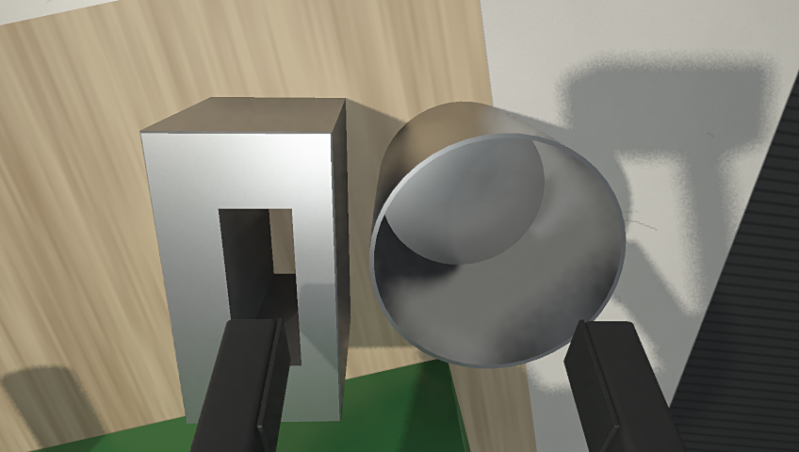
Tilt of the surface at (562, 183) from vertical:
2 degrees
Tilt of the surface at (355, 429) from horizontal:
90 degrees
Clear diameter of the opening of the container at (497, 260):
2.4 inches
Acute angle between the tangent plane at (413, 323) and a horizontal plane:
89 degrees
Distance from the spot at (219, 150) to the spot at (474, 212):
3.7 inches
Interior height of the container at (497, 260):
2.3 inches
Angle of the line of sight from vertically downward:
21 degrees
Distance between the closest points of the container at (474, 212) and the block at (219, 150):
0.3 inches
